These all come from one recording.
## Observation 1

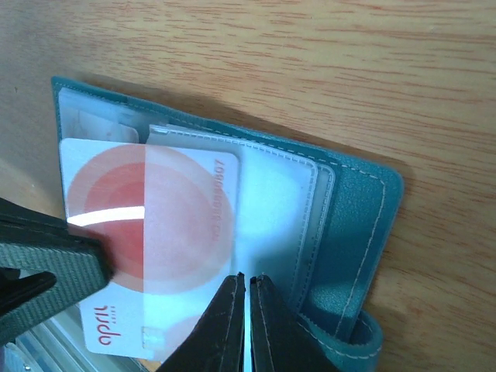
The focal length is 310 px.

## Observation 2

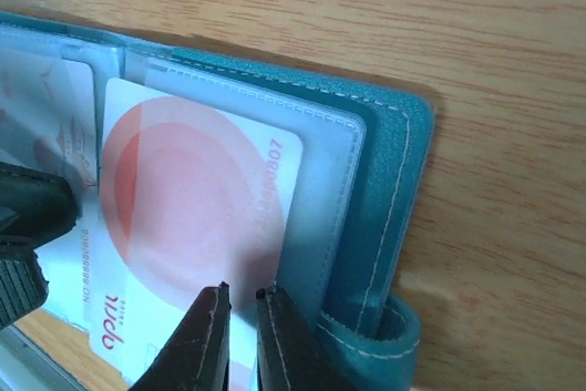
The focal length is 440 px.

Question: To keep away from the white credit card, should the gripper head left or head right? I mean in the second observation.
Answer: right

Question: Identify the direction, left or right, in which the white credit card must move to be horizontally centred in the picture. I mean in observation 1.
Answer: right

